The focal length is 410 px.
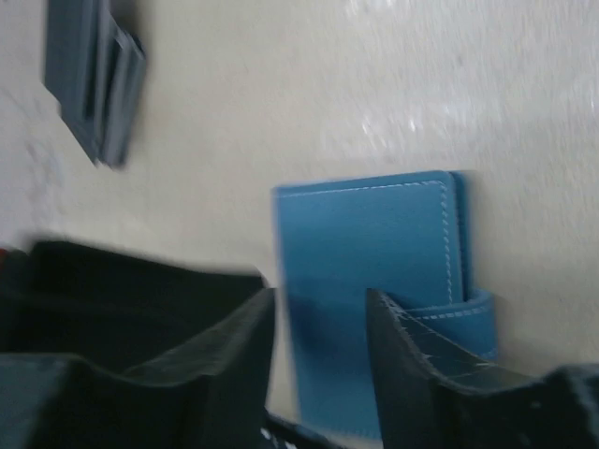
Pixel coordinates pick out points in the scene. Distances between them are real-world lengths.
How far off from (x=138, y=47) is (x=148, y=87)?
0.075 ft

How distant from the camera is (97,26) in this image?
0.763 ft

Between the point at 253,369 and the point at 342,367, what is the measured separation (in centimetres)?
6.4

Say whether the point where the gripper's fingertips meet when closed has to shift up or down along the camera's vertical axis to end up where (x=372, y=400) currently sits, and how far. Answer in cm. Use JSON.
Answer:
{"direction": "down", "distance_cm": 3.6}

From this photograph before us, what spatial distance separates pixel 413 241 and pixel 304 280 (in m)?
0.05

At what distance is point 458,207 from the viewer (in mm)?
140

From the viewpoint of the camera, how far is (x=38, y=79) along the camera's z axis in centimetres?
36.3

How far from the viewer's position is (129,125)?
27.6 cm

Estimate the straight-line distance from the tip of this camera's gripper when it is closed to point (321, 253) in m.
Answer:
0.02

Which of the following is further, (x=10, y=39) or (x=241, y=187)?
(x=10, y=39)

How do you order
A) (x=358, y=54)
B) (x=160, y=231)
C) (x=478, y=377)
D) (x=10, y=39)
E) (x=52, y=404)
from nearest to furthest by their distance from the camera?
(x=52, y=404), (x=478, y=377), (x=358, y=54), (x=160, y=231), (x=10, y=39)

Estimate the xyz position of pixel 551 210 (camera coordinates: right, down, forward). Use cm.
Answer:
(7.9, -0.4, 12.1)

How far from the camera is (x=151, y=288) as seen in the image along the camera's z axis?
0.467 ft

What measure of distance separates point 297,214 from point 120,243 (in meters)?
0.21

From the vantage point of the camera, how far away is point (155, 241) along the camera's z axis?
279 millimetres

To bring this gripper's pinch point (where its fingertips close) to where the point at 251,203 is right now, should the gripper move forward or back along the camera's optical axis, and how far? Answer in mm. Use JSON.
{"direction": "forward", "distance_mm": 64}

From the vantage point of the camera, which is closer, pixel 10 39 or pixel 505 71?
pixel 505 71

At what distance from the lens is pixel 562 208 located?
0.12 m

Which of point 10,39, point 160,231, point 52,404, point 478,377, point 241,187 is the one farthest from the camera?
point 10,39

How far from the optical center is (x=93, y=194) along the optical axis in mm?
331

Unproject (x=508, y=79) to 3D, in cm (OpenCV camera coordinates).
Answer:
(6.6, -4.5, 12.3)

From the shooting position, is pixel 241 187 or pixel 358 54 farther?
pixel 241 187

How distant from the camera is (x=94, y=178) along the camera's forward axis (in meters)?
0.32

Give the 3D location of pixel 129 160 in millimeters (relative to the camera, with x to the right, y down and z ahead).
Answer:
(-115, -44, 285)

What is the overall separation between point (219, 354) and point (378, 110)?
0.11 m

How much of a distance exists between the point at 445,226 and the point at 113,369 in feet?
0.36

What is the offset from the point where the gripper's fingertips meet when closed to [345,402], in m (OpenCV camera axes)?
(0.010, 0.040, 0.005)
